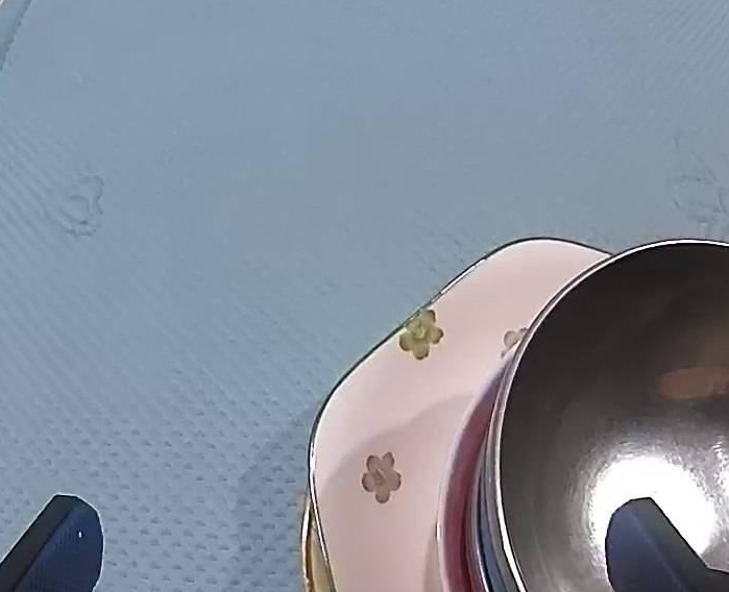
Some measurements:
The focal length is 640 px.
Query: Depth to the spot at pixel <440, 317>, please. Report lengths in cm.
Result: 19.7
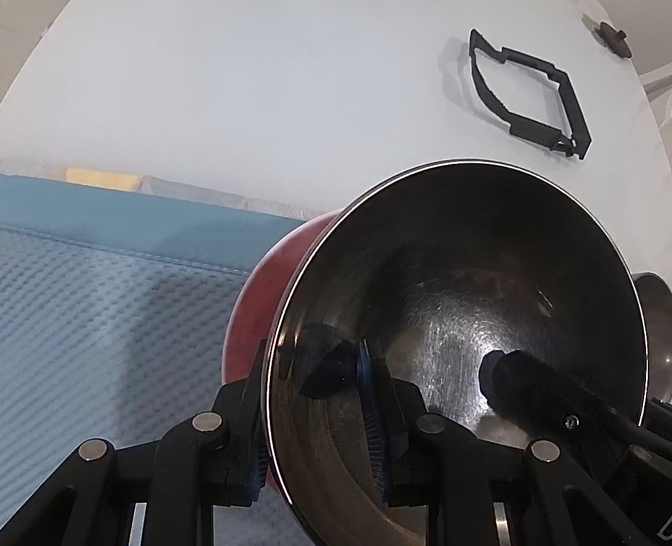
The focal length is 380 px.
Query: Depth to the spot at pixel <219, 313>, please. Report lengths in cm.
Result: 17.9
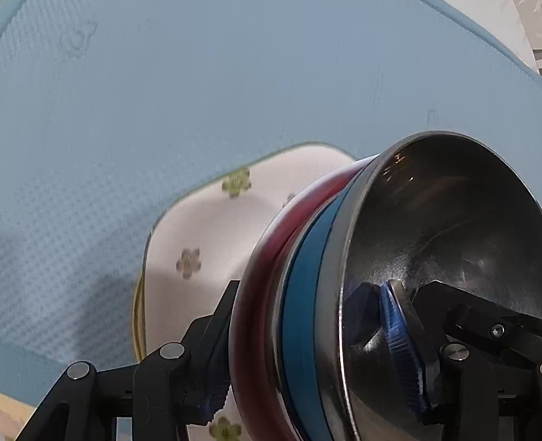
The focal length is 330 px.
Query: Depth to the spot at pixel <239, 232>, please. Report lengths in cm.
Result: 15.6
